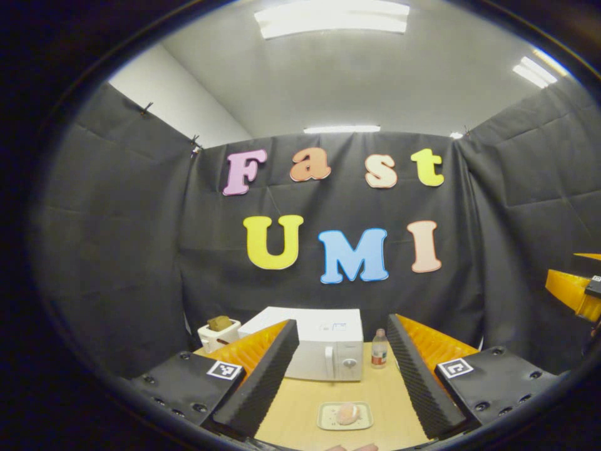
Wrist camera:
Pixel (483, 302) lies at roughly 72.0 centimeters from the camera.
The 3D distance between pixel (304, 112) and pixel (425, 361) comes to 307.1 centimeters.
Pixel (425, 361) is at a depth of 6.3 centimeters.
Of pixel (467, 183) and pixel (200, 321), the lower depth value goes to pixel (467, 183).
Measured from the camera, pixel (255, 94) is 212.2 centimeters away.
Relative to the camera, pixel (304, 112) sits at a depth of 245.9 centimeters.
